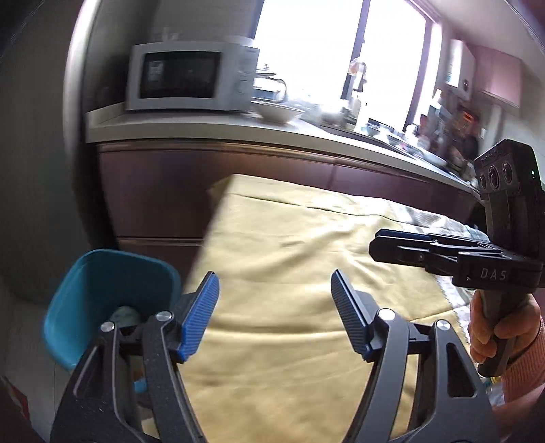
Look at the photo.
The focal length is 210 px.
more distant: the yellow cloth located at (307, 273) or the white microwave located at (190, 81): white microwave
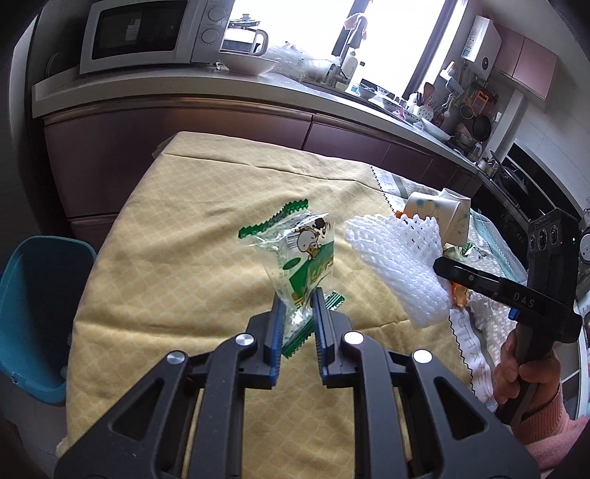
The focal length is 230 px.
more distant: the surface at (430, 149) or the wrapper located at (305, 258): surface at (430, 149)
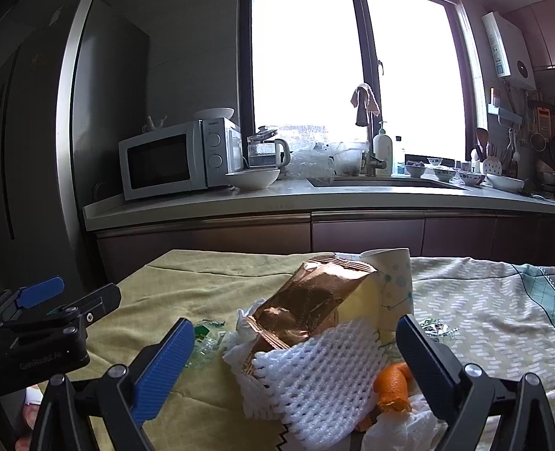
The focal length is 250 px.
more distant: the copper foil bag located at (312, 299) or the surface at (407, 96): surface at (407, 96)
